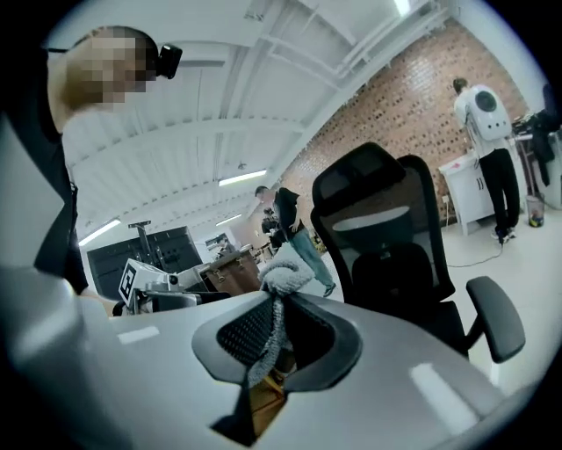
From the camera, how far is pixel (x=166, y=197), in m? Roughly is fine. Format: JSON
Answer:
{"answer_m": 2.4}
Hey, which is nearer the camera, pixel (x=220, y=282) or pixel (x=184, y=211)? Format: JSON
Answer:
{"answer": "pixel (x=220, y=282)"}
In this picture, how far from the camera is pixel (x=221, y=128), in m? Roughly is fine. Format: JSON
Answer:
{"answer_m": 1.6}
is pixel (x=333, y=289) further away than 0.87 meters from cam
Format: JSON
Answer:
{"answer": true}
